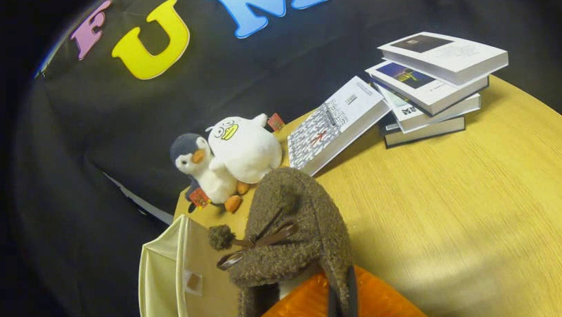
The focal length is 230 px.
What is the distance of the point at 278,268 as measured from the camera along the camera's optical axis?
0.124m

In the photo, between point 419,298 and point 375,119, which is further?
point 375,119

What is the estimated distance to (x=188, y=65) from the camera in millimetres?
689

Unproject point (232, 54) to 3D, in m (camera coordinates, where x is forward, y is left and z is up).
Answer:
(0.680, 0.186, 0.399)

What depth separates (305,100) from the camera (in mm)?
793

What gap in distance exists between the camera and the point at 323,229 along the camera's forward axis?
0.138 metres

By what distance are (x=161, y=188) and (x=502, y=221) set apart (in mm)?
1201

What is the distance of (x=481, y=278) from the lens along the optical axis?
15.6cm

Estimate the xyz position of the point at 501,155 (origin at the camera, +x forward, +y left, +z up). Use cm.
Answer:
(23.0, -34.1, 1.9)

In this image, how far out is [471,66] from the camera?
0.792 ft

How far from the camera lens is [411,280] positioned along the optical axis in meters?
0.221

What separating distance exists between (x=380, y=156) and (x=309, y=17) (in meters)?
0.581

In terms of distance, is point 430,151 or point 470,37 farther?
point 470,37

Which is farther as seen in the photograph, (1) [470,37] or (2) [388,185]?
(1) [470,37]

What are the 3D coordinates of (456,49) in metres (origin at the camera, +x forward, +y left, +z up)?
(0.297, -0.316, 0.267)

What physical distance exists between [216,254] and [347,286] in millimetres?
287

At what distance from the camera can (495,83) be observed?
310mm

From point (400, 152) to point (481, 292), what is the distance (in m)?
0.301

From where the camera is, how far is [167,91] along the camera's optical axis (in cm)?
73.6

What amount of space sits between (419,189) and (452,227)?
0.298 ft

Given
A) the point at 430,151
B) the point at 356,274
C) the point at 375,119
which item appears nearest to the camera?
the point at 356,274

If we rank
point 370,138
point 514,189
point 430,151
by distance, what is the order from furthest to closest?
point 370,138
point 430,151
point 514,189

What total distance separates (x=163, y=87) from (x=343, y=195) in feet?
2.495
